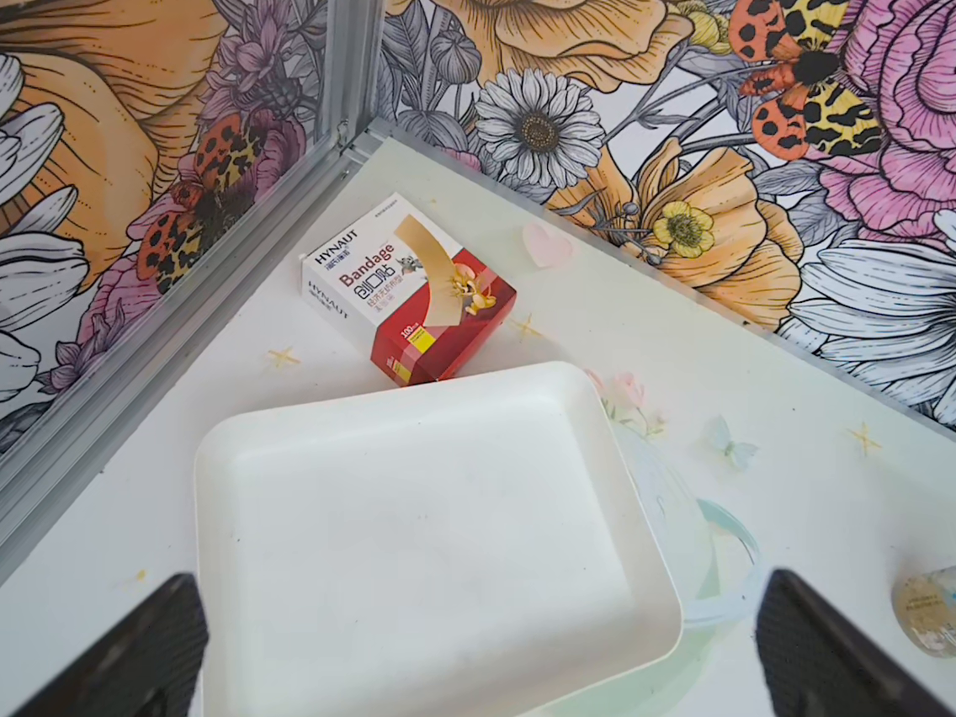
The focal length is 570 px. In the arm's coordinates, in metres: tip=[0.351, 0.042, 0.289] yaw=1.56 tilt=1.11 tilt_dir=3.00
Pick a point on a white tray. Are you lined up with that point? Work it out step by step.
White tray: pixel (435, 574)
Going straight down, the gripper lands at: (361, 688)
Gap right in the image ~ 0.039 m
Gap up in the image ~ 0.056 m
Image right, in the arm's axes = (cos(yaw), sin(yaw)) = (cos(1.56), sin(1.56)) = (0.011, 1.000)
Image up, in the arm's axes = (-sin(yaw), cos(yaw)) = (-1.000, 0.011)
Move = gap right * image right + gap up * image up = 0.039 * (0.011, 1.000) + 0.056 * (-1.000, 0.011) = (-0.056, 0.040) m
New position = tip + move = (0.351, 0.042) + (-0.056, 0.040) = (0.295, 0.082) m
Length of the move = sqrt((-0.056)**2 + 0.040**2) = 0.069 m
Lined up (within 0.02 m)? 0.069 >= 0.02, so no
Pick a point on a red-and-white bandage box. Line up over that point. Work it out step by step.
Red-and-white bandage box: pixel (396, 284)
Going straight down, the gripper lands at: (361, 688)
Gap right in the image ~ -0.007 m (measured in the arm's xy plane; from this camera angle, the point appears right of the landing spot)
Gap up in the image ~ 0.235 m
Image right, in the arm's axes = (cos(yaw), sin(yaw)) = (cos(1.56), sin(1.56)) = (0.011, 1.000)
Image up, in the arm's axes = (-sin(yaw), cos(yaw)) = (-1.000, 0.011)
Move = gap right * image right + gap up * image up = -0.007 * (0.011, 1.000) + 0.235 * (-1.000, 0.011) = (-0.235, -0.004) m
New position = tip + move = (0.351, 0.042) + (-0.235, -0.004) = (0.116, 0.038) m
Length of the move = sqrt((-0.235)**2 + (-0.004)**2) = 0.235 m
Lined up before the move (within 0.02 m)? 0.235 >= 0.02, so no
